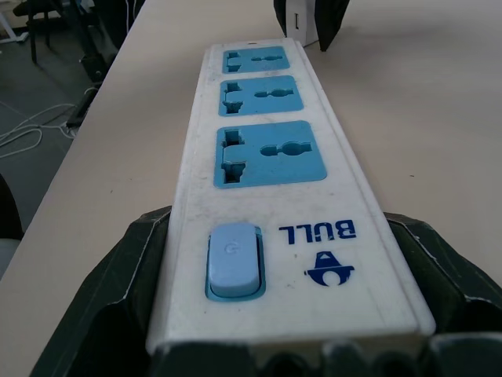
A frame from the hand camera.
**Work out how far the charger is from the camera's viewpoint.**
I'd say 0.223 m.

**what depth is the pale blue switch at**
Looks like 0.064 m.

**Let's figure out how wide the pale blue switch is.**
The pale blue switch: about 0.010 m.

